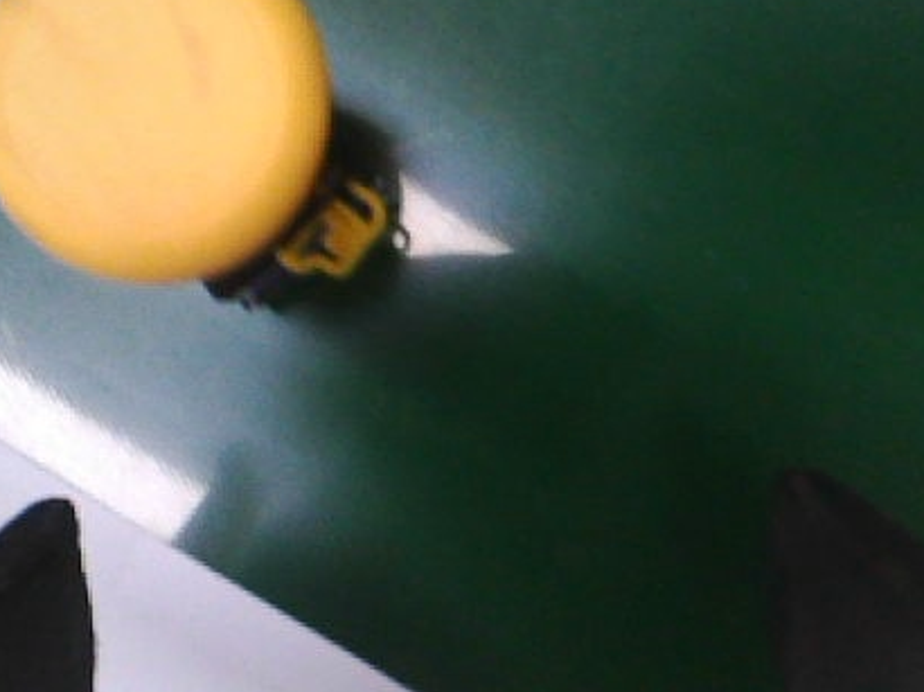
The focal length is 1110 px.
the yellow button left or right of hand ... left
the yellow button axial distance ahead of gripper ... 20 millimeters
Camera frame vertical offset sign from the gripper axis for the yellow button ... up
